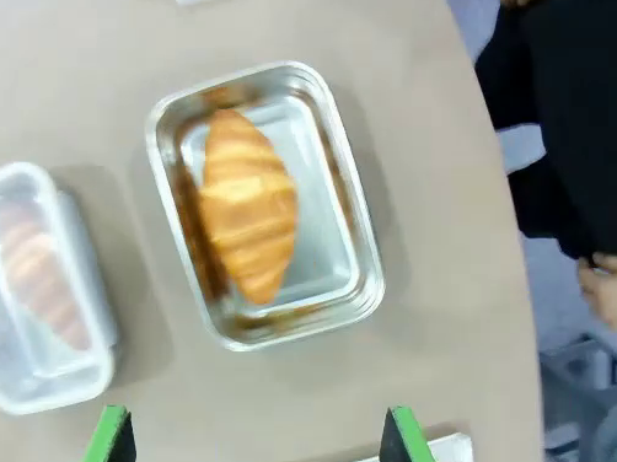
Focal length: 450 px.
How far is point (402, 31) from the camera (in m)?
0.31
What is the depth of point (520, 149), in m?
1.11
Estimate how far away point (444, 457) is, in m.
0.36
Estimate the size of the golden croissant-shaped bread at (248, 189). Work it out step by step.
Real span: about 13.4 cm
Opposite edges: (248, 119), (248, 300)
Span in the image = 300 - 119 = 181 px
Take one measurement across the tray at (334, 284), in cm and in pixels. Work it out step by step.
Real span: about 18.7 cm
Opposite edges: (226, 76), (305, 336)
Span in the image = sqrt((305 - 226)^2 + (336 - 76)^2) = 272 px
